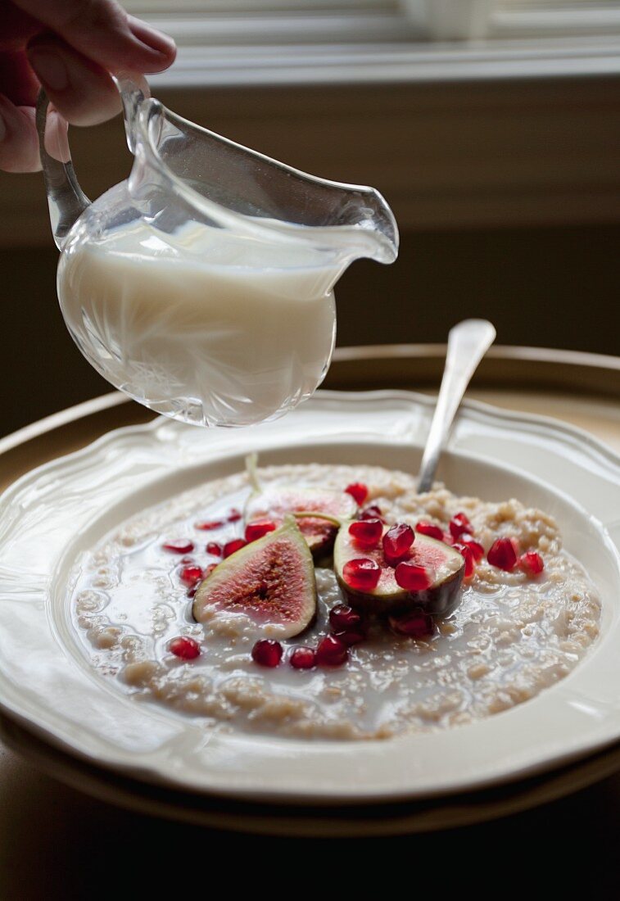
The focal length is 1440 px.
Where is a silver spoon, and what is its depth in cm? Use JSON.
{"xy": [453, 387], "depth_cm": 57.2}
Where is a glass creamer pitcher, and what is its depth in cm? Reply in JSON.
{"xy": [207, 267], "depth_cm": 39.1}
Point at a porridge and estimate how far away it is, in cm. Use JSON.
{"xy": [335, 608], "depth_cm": 43.6}
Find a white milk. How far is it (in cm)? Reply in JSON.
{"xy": [201, 321], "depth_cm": 39.5}
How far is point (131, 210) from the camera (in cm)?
40.3
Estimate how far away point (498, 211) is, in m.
0.76
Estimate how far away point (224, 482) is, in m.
0.53
